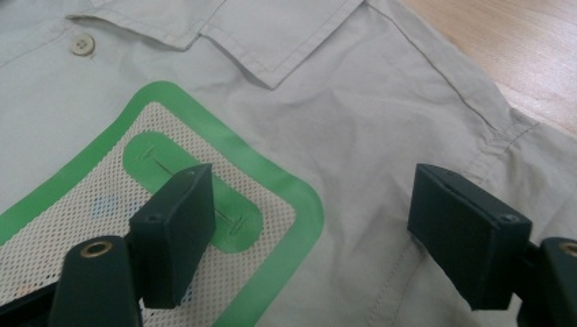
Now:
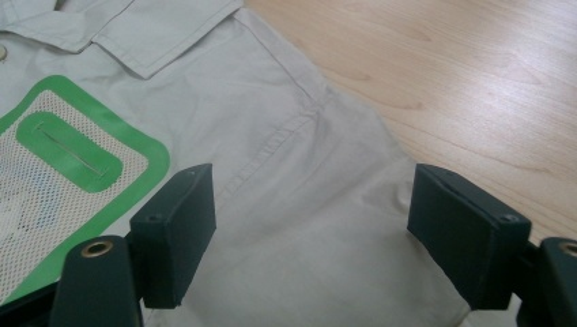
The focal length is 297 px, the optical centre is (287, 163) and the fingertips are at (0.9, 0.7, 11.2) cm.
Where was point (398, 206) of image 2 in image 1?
out of view
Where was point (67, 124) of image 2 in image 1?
[183, 151]
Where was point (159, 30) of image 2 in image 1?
[282, 20]
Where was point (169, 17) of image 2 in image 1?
[292, 1]
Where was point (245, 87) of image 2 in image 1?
[401, 107]
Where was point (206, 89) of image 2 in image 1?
[352, 107]
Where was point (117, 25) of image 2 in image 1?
[230, 12]
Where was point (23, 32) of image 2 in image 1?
[117, 19]
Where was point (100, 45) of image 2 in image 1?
[212, 40]
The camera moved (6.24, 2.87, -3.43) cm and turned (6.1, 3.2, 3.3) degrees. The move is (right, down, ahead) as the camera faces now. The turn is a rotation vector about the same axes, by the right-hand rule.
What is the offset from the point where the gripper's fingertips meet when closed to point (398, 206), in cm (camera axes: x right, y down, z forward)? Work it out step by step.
Match in image 1: out of view, so can't triangulate
Depth by eye ~ 12.9 cm
Right of the camera = (x - centre x) * depth / focal length = (398 - 287) * 12.9 / 297 = 4.8 cm
Down from the camera = (y - centre y) * depth / focal length = (206 - 163) * 12.9 / 297 = 1.9 cm
Offset = (right, down, depth) - fingertips = (4.8, 1.9, 12.9) - (0.9, 0.7, 11.2) = (3.9, 1.2, 1.7) cm
Between the fingers? maybe
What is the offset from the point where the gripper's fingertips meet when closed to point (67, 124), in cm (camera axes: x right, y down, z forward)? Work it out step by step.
Match in image 1: (183, 151)
Lens distortion: small
With the camera's turn undone = (183, 151) rotated by (-6.1, -3.2, -3.3) degrees = (164, 189)
Parallax in x = 164 - 67 = 97 px
Pixels from centre = 164 - 287 = -123 px
Depth = (focal length * move right - pixels from centre * move ahead) / parallax = (297 * 6.24 - (-123) * (-3.43)) / 97 = (1853.28 - 421.89) / 97 = 1431.39 / 97 = 14.8 cm
Right of the camera = (x - centre x) * depth / focal length = (67 - 287) * 14.8 / 297 = -11.0 cm
Down from the camera = (y - centre y) * depth / focal length = (124 - 163) * 14.8 / 297 = -1.9 cm
Offset = (right, down, depth) - fingertips = (-11.0, -1.9, 14.8) - (0.9, 0.7, 11.2) = (-11.9, -2.6, 3.6) cm
Between the fingers? no
